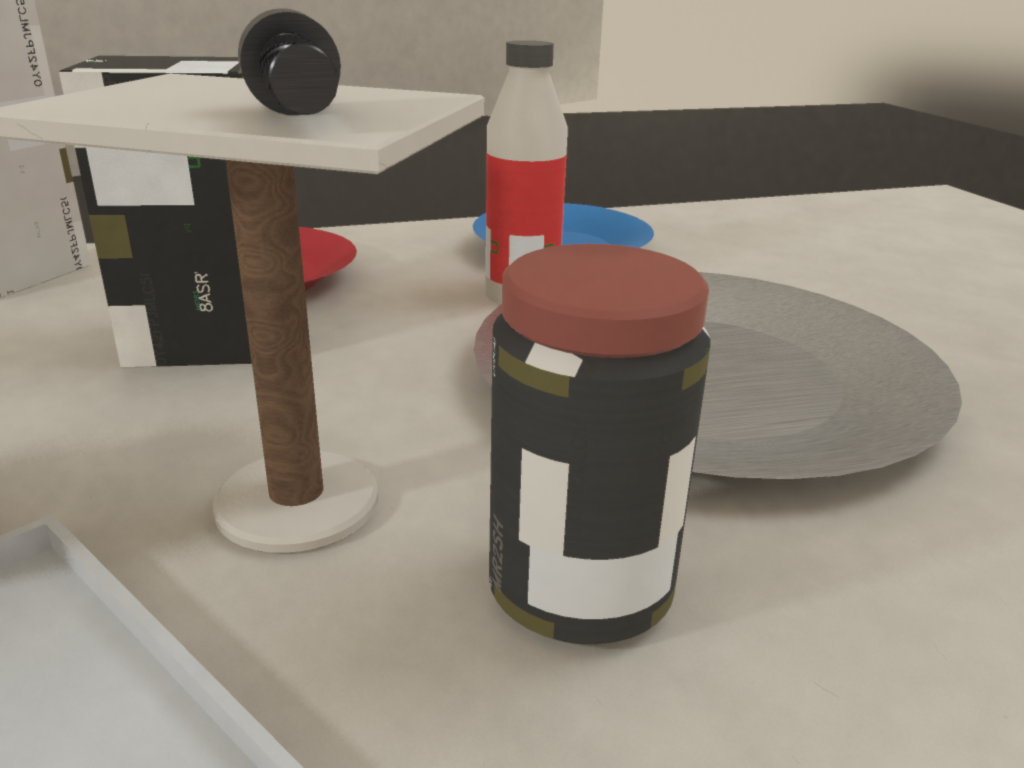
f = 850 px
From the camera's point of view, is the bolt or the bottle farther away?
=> The bottle is the more distant one.
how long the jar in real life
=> About 0.138 meters.
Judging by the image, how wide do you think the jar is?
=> Roughly 0.067 meters.
